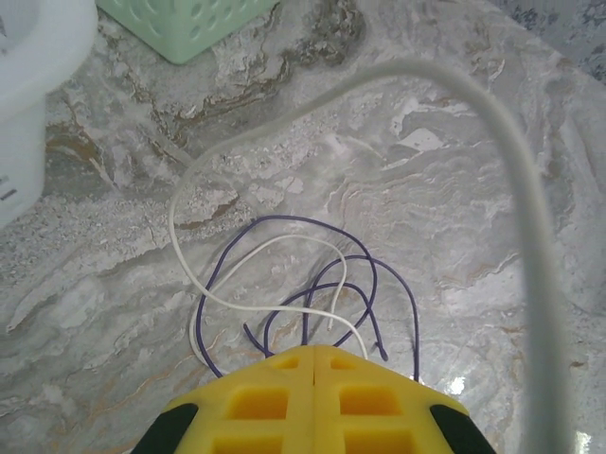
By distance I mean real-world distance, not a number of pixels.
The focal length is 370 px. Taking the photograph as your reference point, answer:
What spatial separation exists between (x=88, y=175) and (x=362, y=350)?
169 mm

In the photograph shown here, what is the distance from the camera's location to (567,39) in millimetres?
424

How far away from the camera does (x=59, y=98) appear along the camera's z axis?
0.669 ft

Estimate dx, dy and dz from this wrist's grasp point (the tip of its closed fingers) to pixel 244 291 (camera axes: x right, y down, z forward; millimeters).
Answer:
(-33, -2, 96)

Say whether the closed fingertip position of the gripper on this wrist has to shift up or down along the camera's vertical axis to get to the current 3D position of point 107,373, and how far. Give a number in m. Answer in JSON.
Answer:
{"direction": "down", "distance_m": 0.028}

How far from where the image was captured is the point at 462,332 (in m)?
0.213

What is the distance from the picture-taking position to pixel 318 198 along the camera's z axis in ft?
0.735

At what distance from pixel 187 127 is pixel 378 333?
0.527 ft

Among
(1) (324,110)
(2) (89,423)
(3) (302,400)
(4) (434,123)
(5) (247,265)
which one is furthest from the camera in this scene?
(4) (434,123)

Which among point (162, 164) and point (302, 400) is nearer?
point (302, 400)

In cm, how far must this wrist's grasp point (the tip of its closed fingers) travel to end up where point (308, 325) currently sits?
9.9

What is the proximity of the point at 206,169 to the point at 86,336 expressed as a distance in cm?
10.3

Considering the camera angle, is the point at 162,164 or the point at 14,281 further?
the point at 162,164

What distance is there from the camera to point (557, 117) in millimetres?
329

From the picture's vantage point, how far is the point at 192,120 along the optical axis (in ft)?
0.728

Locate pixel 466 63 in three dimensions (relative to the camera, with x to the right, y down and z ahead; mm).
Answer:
(139, -144, 323)

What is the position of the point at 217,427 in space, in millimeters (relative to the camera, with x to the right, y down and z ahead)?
(-14, 31, 58)

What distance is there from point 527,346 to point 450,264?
0.218 feet

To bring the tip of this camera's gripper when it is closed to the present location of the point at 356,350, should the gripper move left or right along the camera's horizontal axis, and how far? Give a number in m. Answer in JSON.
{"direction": "right", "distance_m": 0.024}

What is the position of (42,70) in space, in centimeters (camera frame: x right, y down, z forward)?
(-6.7, -3.9, 9.2)

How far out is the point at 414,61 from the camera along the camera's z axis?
305mm

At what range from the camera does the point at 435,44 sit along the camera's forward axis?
32.2cm

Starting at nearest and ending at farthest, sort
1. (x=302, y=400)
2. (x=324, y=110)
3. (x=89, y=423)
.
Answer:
(x=302, y=400), (x=89, y=423), (x=324, y=110)

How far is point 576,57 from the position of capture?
0.431 m

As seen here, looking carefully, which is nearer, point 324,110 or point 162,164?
point 162,164

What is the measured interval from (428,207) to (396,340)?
0.092 meters
